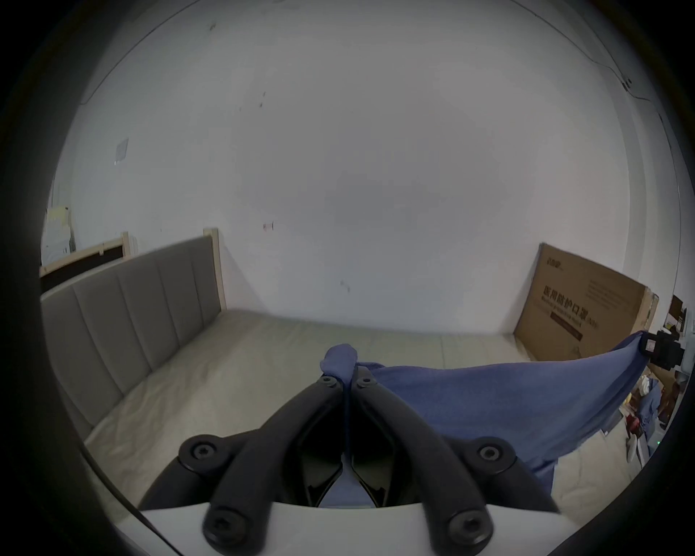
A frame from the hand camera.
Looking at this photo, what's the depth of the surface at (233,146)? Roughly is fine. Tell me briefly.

About 661 mm from the camera.

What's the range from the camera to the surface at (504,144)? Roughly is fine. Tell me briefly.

Approximately 567 mm.

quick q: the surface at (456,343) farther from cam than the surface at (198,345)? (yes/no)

Yes

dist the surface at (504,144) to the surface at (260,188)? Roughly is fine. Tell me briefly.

Approximately 1034 mm.

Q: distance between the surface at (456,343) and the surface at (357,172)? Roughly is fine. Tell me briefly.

Around 782 mm.

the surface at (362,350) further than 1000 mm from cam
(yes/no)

No

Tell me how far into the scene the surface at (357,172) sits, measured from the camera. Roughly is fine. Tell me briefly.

Close to 679 mm.

